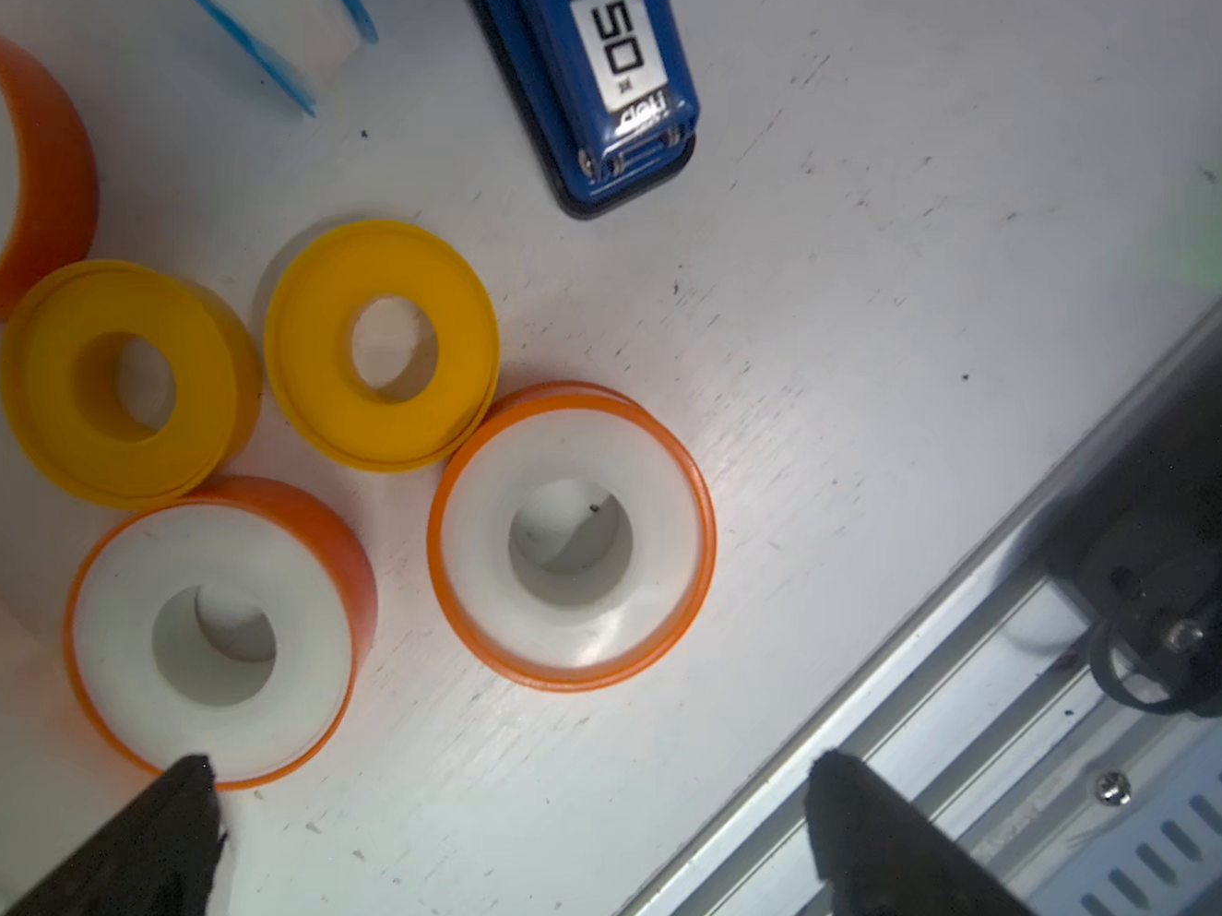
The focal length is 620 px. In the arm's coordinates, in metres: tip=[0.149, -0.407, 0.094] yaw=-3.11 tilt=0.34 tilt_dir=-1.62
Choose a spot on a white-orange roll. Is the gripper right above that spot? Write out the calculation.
White-orange roll: at (216, 633)
Where the gripper would land: (526, 623)
Error right in the image: about -0.087 m
Error up in the image: about -0.012 m
Image right, in the arm's axes = (cos(yaw), sin(yaw)) = (cos(-3.11), sin(-3.11)) = (-1.000, -0.032)
Image up, in the arm's axes = (-sin(yaw), cos(yaw)) = (0.032, -1.000)
Move = error right * image right + error up * image up = -0.087 * (-1.000, -0.032) + (-0.012) * (0.032, -1.000) = (0.087, 0.015) m
Goal = tip + move = (0.149, -0.407) + (0.087, 0.015) = (0.236, -0.392) m
Distance to move = sqrt(0.087^2 + 0.015^2) = 0.088 m
Lined up (within 0.02 m)? 0.088 >= 0.02, so no
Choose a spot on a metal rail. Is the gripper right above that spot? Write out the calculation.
Metal rail: at (901, 754)
Where the gripper would land: (526, 623)
Error right in the image: about 0.113 m
Error up in the image: about -0.052 m
Image right, in the arm's axes = (cos(yaw), sin(yaw)) = (cos(-3.11), sin(-3.11)) = (-1.000, -0.032)
Image up, in the arm's axes = (-sin(yaw), cos(yaw)) = (0.032, -1.000)
Move = error right * image right + error up * image up = 0.113 * (-1.000, -0.032) + (-0.052) * (0.032, -1.000) = (-0.115, 0.048) m
Goal = tip + move = (0.149, -0.407) + (-0.115, 0.048) = (0.034, -0.359) m
Distance to move = sqrt((-0.115)^2 + 0.048^2) = 0.125 m
Lined up (within 0.02 m)? 0.125 >= 0.02, so no
